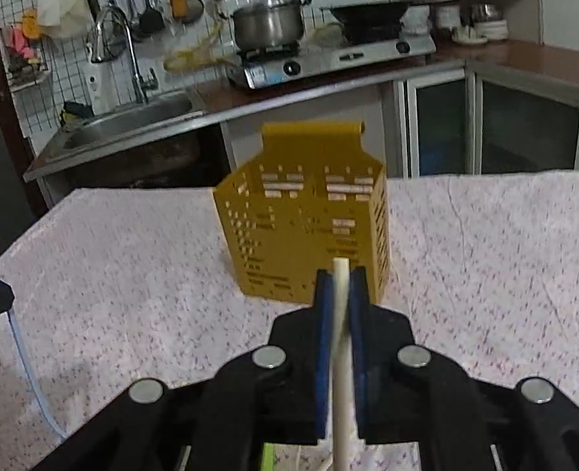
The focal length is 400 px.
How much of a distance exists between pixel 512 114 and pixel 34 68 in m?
1.76

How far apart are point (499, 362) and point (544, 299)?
0.309ft

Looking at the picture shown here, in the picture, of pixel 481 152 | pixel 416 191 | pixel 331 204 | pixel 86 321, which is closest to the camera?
pixel 331 204

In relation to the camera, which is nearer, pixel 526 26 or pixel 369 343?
pixel 369 343

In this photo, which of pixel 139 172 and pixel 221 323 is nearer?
pixel 221 323

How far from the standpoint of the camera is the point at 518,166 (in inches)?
50.17

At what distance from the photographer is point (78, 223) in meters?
0.64

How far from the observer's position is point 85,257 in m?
0.54

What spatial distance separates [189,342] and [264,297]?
97 millimetres

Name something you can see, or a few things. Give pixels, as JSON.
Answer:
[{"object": "chopstick", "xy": [341, 462]}]

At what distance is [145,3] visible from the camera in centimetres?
125.2

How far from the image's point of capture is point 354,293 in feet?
0.36

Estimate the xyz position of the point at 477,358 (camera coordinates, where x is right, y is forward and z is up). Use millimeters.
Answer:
(160, 312, -114)

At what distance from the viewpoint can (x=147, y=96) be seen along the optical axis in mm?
1395

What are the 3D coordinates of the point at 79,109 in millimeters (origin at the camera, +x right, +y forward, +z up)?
(-832, 1343, 451)

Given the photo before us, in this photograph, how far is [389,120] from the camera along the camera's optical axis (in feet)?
4.35

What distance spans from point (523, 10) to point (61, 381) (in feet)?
6.81

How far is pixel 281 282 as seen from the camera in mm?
409
